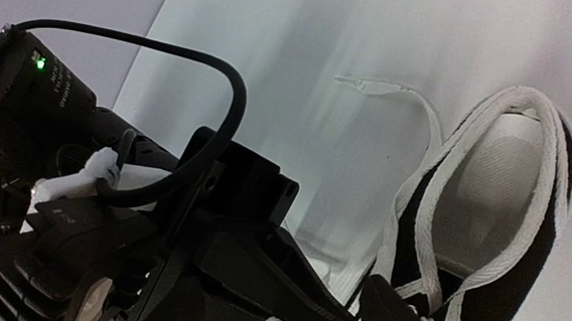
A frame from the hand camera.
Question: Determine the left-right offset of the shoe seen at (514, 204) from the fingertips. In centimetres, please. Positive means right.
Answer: 11.1

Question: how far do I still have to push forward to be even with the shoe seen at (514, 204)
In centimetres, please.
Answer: 4.2

